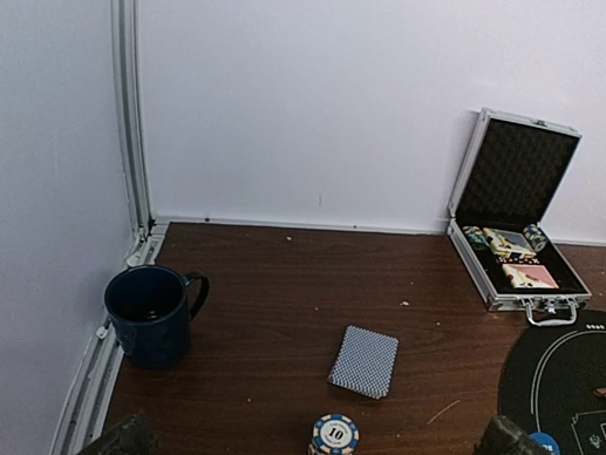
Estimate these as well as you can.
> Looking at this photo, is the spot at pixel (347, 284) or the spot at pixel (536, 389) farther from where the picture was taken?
the spot at pixel (347, 284)
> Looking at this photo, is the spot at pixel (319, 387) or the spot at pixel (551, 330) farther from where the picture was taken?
the spot at pixel (551, 330)
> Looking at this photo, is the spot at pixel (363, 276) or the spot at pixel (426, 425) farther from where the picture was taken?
the spot at pixel (363, 276)
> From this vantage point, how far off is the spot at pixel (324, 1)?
19.6 inches
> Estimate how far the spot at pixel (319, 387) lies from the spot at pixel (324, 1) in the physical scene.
19.8 inches
